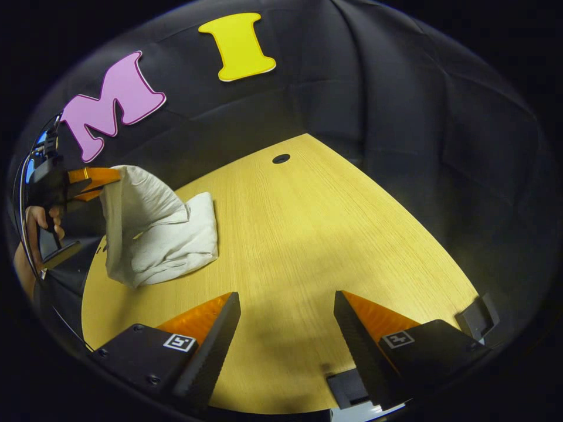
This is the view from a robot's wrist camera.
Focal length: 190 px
the yellow wooden table at (x=318, y=234) depth value: 12.0 inches
distance from point (x=176, y=110) to point (x=304, y=211): 18.7 inches
point (x=304, y=211) z-depth: 14.1 inches
nearest to cam (point (x=176, y=110)|point (x=386, y=217)): point (x=386, y=217)
closer to viewer point (x=166, y=225) vs point (x=376, y=225): point (x=376, y=225)
